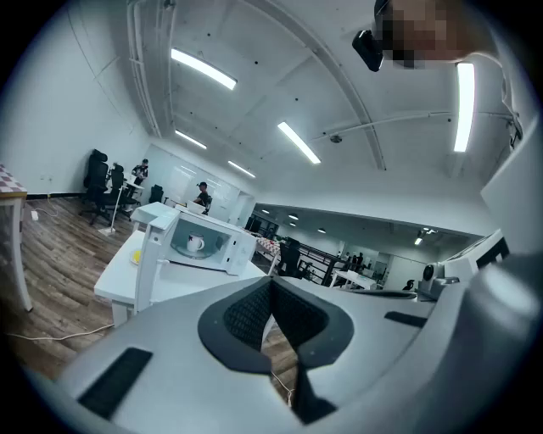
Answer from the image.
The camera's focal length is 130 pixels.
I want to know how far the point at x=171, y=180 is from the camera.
4.48m
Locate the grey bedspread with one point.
I can't tell, because I don't see any grey bedspread.
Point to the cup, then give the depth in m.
x=196, y=243, 0.66m
